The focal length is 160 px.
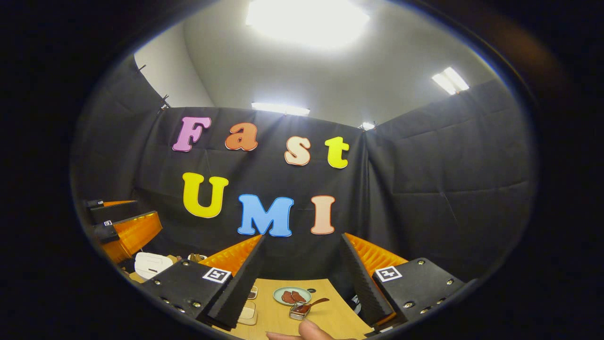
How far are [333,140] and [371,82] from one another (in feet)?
5.404

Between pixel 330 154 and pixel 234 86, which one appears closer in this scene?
pixel 330 154

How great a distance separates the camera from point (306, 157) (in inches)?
42.74

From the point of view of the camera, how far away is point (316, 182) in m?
1.067

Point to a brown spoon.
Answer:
(304, 309)

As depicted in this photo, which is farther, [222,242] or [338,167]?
[338,167]

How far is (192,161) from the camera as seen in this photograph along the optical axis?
0.809 m

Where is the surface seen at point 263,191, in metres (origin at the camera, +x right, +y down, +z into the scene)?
(-0.256, 0.139, 0.954)

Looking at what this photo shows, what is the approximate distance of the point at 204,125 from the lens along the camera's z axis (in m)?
0.874

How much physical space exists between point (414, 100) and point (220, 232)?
335.4 cm

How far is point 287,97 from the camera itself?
242.2 centimetres

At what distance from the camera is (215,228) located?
80.6 cm

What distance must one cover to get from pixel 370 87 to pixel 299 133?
183.5 cm

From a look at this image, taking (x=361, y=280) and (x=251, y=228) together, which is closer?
(x=361, y=280)

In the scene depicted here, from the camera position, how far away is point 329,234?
998 millimetres

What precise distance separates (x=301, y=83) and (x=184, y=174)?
2.189 m

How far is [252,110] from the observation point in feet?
3.347

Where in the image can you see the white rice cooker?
(152, 264)

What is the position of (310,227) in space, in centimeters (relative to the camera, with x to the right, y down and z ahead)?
(5.1, 42.9, 98.5)
